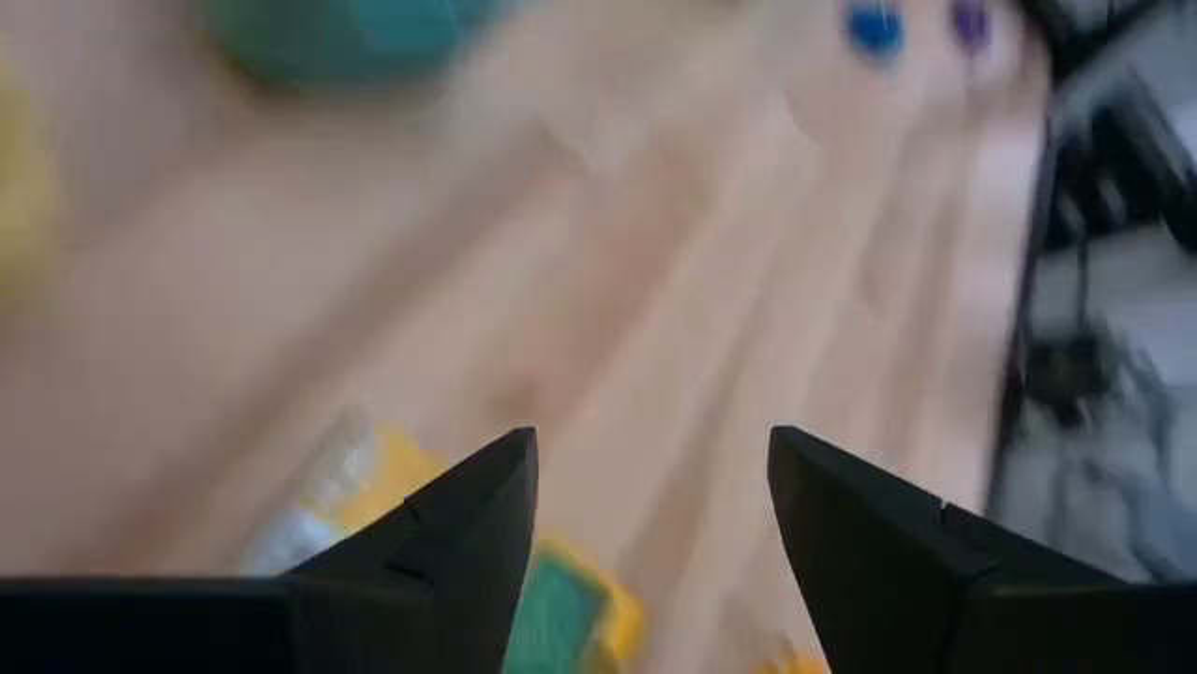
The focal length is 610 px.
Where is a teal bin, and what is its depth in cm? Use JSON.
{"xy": [302, 43], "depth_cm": 16.7}
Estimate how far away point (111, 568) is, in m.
0.141
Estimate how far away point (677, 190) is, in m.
0.273
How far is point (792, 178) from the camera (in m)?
0.321
